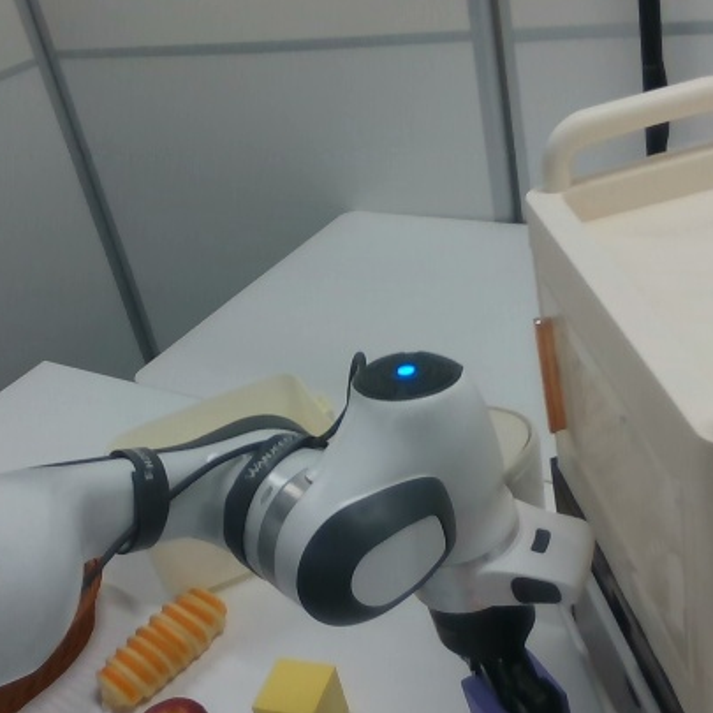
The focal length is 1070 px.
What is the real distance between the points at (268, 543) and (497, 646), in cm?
20.6
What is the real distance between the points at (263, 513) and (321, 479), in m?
0.044
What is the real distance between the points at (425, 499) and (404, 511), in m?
0.018
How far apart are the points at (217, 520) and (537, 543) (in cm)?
21.6
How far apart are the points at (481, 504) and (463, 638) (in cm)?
12.2
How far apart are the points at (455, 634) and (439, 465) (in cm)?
16.1
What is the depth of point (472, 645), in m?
0.760
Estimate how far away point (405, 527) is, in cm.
63.8
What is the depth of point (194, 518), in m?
0.711
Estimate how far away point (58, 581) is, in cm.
53.0
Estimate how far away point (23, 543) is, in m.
0.518
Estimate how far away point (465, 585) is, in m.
0.717
